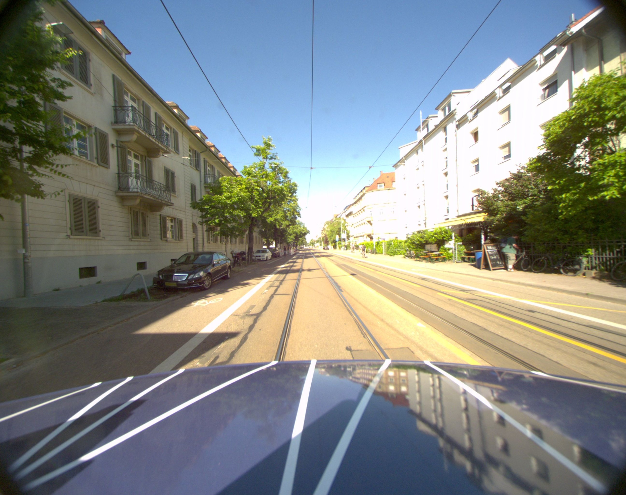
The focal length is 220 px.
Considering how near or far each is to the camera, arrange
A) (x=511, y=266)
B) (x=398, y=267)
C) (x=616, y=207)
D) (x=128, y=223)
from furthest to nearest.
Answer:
(x=398, y=267) → (x=128, y=223) → (x=511, y=266) → (x=616, y=207)

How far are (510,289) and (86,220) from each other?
56.7 feet

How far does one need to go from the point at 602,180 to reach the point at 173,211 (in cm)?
2050

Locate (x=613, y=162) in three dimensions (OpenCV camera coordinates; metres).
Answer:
(7.94, -2.32, 5.83)

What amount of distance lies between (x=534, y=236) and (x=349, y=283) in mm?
8951

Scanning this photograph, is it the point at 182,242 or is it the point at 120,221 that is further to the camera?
the point at 182,242

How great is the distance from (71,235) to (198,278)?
5421 millimetres

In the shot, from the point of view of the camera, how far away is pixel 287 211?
118 feet

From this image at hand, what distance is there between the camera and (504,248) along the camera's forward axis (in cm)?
1086

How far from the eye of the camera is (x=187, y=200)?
1750 cm

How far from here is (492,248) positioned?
1147cm

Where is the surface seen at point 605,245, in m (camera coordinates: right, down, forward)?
(10.52, -0.17, 7.95)

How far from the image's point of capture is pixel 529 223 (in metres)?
9.75

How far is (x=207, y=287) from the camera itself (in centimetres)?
867

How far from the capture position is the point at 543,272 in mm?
9856

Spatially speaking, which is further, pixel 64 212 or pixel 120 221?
pixel 120 221

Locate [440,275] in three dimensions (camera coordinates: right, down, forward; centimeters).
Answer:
(675, 137, 1175)

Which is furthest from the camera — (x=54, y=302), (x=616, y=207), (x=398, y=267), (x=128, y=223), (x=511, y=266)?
(x=398, y=267)

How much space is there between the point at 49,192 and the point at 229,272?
23.4 ft

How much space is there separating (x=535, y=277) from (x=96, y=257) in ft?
63.4

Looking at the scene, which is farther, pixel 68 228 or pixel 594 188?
pixel 68 228

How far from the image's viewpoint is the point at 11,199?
557 cm

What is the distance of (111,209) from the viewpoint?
35.2ft
